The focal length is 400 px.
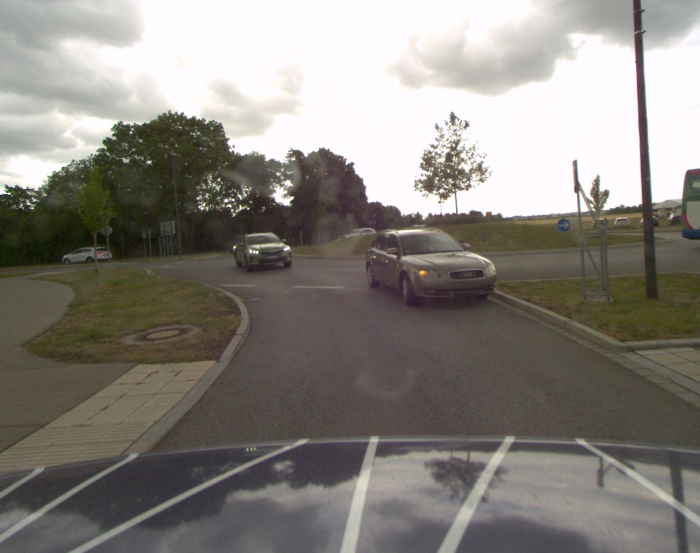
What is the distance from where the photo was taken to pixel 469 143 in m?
27.2

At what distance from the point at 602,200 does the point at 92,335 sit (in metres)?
44.1

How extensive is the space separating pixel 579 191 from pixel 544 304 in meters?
2.06

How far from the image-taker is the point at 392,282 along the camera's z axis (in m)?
8.37

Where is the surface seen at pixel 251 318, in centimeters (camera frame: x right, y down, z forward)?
(-191, 81, 818)

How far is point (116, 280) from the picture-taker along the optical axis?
1722 cm

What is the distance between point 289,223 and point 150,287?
36857mm

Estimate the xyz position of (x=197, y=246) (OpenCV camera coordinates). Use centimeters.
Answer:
(-2080, -426, 5640)

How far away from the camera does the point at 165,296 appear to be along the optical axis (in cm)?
1135

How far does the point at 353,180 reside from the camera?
2496 inches

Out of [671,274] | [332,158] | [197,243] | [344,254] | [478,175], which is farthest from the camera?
[332,158]

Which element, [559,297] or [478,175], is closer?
[559,297]

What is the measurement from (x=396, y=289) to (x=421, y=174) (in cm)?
2214

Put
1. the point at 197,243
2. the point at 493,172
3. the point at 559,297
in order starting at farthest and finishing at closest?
1. the point at 197,243
2. the point at 493,172
3. the point at 559,297

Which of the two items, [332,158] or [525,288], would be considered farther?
[332,158]

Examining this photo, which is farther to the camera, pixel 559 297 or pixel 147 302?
pixel 147 302

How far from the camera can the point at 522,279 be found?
415 inches

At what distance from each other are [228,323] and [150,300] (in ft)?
14.6

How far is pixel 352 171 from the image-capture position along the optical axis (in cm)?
6171

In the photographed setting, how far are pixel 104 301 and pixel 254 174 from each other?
4313cm

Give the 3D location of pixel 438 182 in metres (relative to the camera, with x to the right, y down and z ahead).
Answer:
(6.43, -6.72, 27.86)

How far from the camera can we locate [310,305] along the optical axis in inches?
362

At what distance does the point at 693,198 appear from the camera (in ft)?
44.3
